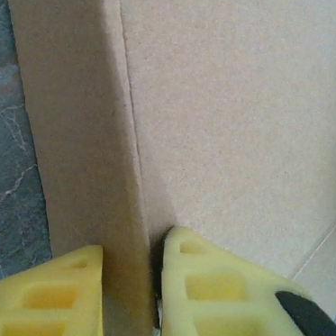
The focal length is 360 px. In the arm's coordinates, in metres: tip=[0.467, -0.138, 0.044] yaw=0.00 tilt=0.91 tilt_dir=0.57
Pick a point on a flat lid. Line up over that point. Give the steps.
Flat lid: at (238, 77)
Spot straight below the gripper: (59, 228)
Error right in the image ≈ 0.038 m
Error up in the image ≈ 0.048 m
Image right, in the arm's axes = (cos(yaw), sin(yaw)) = (cos(0.00), sin(0.00)) = (1.000, 0.000)
Image up, in the arm's axes = (-sin(yaw), cos(yaw)) = (0.000, 1.000)
Move = error right * image right + error up * image up = 0.038 * (1.000, 0.000) + 0.048 * (0.000, 1.000) = (0.038, 0.048) m
Goal = tip + move = (0.467, -0.138) + (0.038, 0.048) = (0.505, -0.090) m
Distance to move = sqrt(0.038^2 + 0.048^2) = 0.061 m
Lined up before the move (within 0.02 m)? 0.061 >= 0.02, so no
